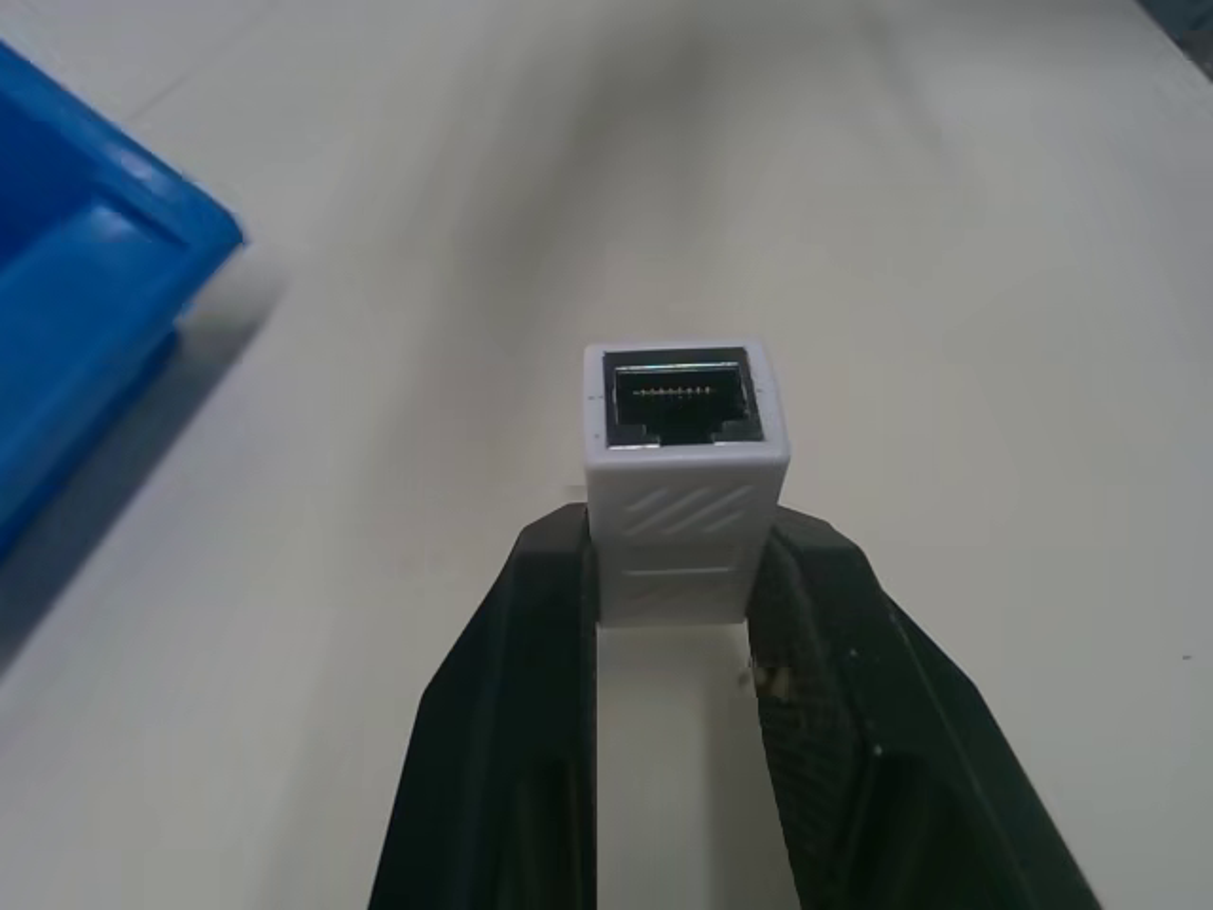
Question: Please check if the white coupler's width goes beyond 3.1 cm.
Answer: No.

